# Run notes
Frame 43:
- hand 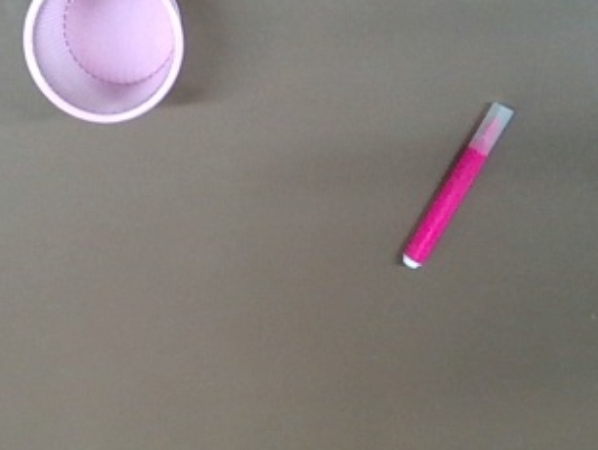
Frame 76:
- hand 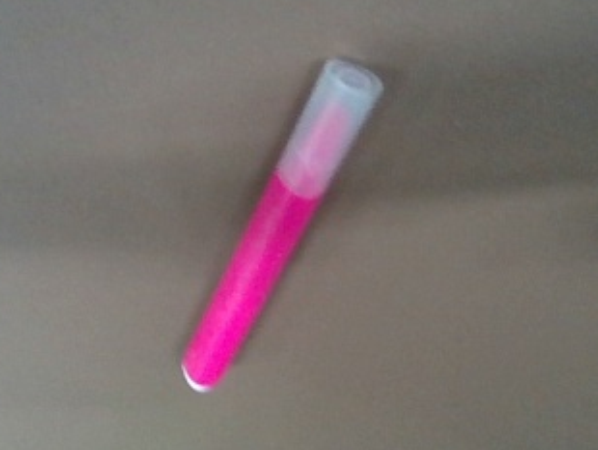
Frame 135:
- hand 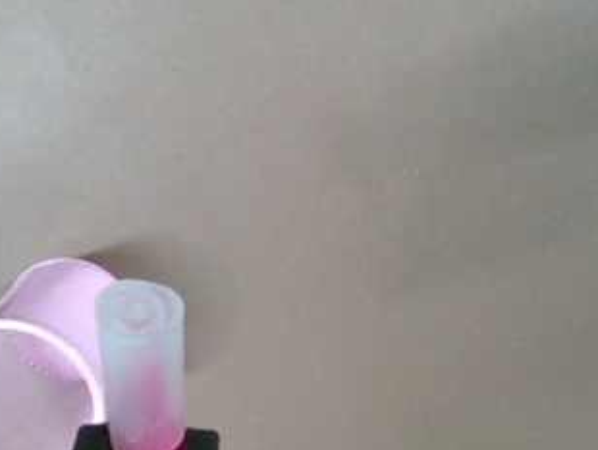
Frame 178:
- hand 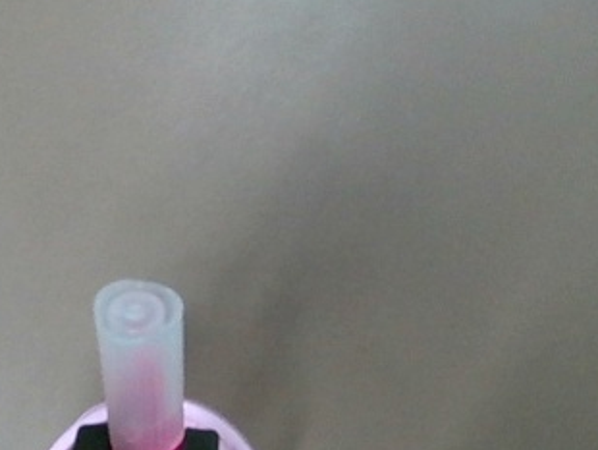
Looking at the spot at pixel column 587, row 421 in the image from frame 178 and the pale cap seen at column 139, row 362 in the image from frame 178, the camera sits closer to the pale cap seen at column 139, row 362 in the image from frame 178.
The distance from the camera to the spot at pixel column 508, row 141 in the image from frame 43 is 56.1 cm.
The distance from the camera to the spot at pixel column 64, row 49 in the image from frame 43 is 48.5 cm.
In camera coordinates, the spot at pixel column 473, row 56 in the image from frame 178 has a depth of 44.3 cm.
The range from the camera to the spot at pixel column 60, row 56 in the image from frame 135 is 39.7 cm.
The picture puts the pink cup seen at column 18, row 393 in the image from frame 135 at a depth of 42.1 cm.
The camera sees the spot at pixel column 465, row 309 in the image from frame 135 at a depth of 44.1 cm.
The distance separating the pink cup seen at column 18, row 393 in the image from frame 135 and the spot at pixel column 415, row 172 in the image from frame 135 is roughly 25.9 cm.
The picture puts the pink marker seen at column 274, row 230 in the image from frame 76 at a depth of 22.1 cm.
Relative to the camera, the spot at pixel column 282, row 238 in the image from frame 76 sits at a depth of 22.2 cm.
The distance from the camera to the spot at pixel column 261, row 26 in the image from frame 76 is 19.1 cm.
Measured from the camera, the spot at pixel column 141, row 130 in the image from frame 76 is 21.3 cm away.
